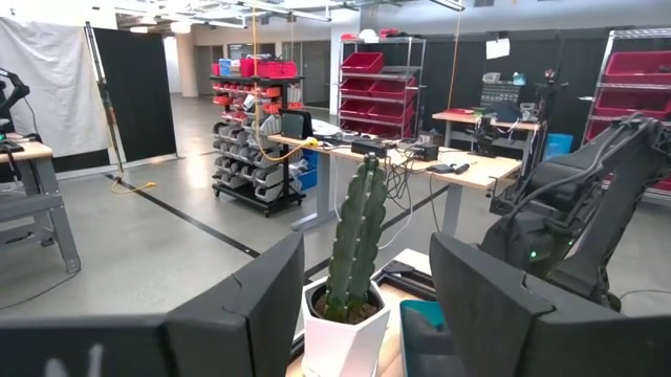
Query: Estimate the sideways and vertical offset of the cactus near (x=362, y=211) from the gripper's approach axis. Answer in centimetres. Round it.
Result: 2 centimetres right, 12 centimetres down.
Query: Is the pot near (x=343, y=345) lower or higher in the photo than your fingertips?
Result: Lower.
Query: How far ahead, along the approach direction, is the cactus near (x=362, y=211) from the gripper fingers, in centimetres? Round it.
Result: Roughly 32 centimetres.
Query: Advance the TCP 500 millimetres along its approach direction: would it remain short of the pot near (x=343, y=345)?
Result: no
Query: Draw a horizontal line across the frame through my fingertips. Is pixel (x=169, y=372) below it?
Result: Yes.
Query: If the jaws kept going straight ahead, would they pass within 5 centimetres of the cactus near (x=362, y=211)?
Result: no
